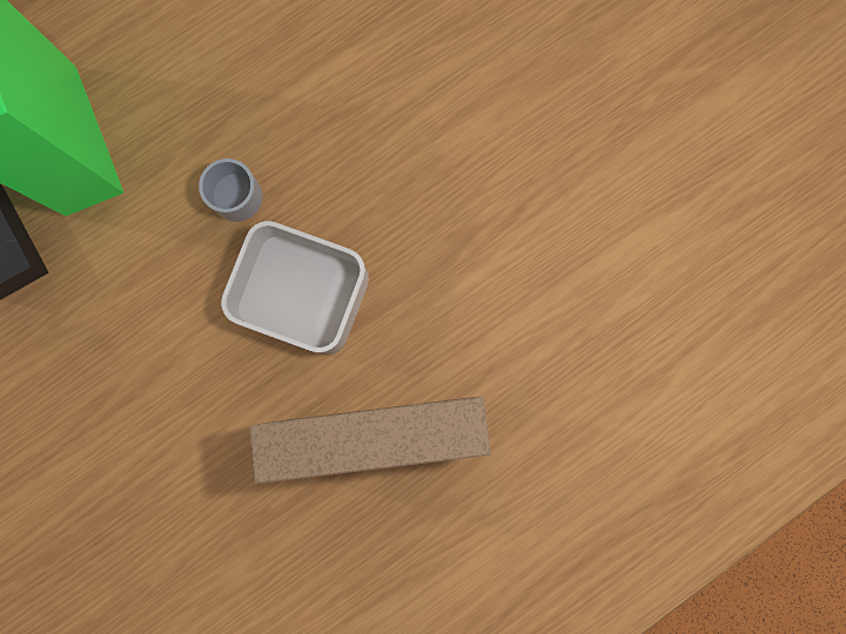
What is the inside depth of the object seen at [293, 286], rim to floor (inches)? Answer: 1.1 inches
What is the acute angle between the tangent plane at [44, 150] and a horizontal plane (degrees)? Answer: 90 degrees
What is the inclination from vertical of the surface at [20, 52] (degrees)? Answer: 0 degrees
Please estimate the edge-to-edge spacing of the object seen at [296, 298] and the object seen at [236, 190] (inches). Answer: 0.6 inches
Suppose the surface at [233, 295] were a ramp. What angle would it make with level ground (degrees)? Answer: 89 degrees
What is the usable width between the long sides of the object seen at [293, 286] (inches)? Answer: 2.2 inches
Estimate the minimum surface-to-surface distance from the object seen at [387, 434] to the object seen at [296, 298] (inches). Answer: 1.3 inches
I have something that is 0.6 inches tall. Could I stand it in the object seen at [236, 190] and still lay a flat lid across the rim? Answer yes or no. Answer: yes
